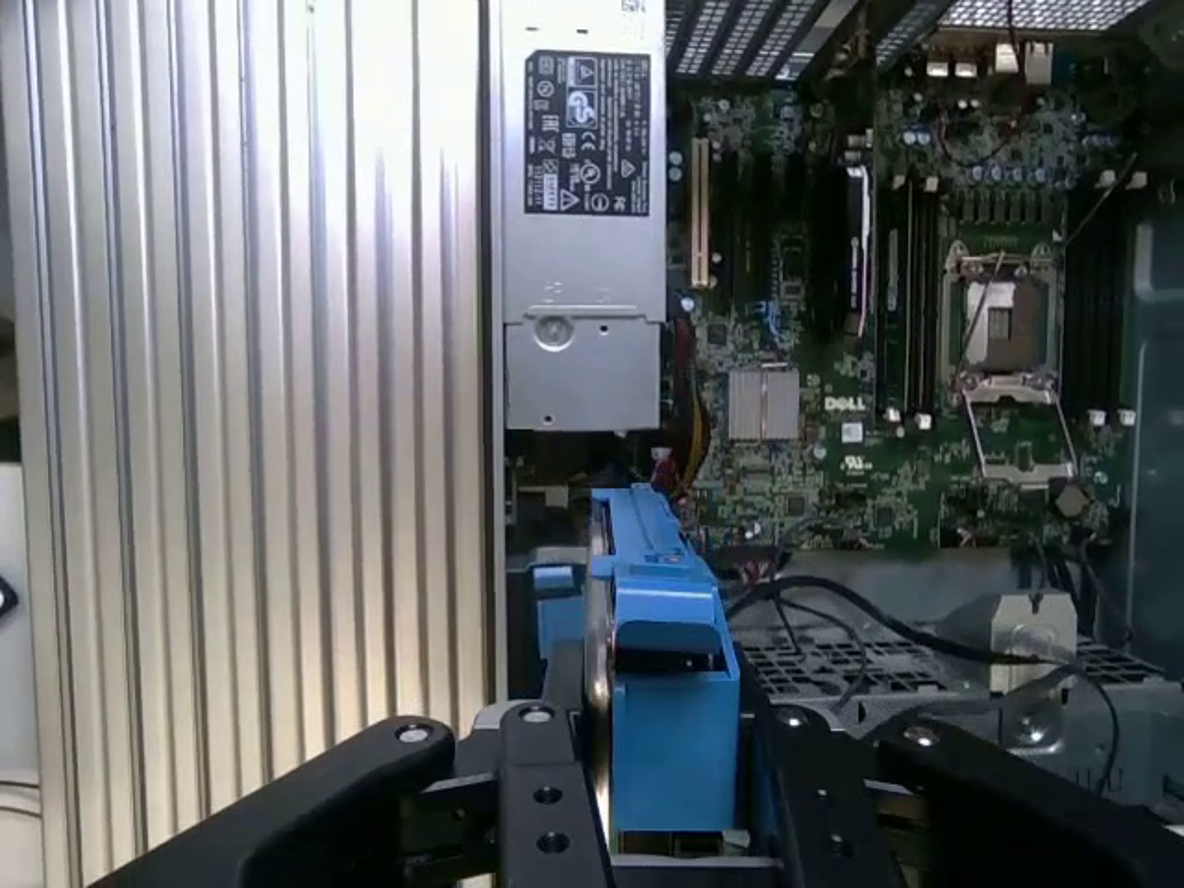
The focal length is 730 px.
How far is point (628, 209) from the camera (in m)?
0.291
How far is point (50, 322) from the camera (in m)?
0.437
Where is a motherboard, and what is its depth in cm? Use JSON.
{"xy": [922, 396], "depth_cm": 44.8}
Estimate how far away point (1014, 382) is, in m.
0.451
